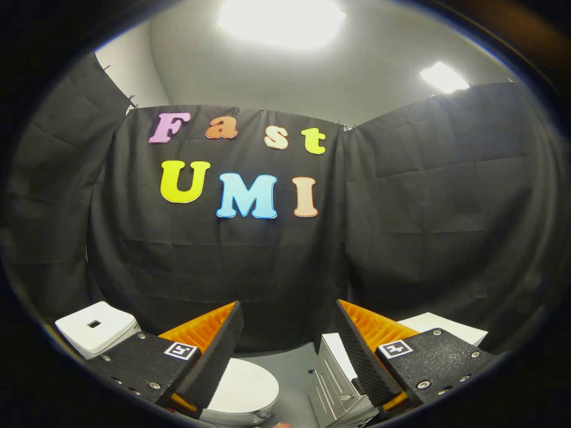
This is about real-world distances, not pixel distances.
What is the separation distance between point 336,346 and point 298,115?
5.991ft

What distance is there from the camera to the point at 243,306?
1004 millimetres

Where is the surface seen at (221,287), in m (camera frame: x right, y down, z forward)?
(-0.368, 0.473, 0.994)

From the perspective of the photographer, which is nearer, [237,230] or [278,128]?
[237,230]

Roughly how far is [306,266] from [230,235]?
510 mm

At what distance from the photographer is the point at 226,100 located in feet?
8.235

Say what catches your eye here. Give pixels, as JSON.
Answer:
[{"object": "grey cabinet", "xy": [332, 380]}, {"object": "toilet lid", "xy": [242, 389]}, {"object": "white tank", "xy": [96, 328]}]

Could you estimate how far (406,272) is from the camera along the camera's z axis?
30.18 inches

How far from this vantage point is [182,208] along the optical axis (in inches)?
41.34

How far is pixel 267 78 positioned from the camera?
7.118 feet

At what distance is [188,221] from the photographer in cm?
104.0

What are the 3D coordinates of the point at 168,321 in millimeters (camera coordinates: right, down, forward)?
(-721, 734, 846)

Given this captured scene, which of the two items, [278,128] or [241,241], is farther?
[278,128]

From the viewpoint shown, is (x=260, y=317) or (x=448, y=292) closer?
(x=448, y=292)

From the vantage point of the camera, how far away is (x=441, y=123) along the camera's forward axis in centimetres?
73.5

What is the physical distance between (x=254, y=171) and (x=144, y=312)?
1273 mm

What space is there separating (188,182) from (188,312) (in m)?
0.907

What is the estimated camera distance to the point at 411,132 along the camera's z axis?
93.0 cm
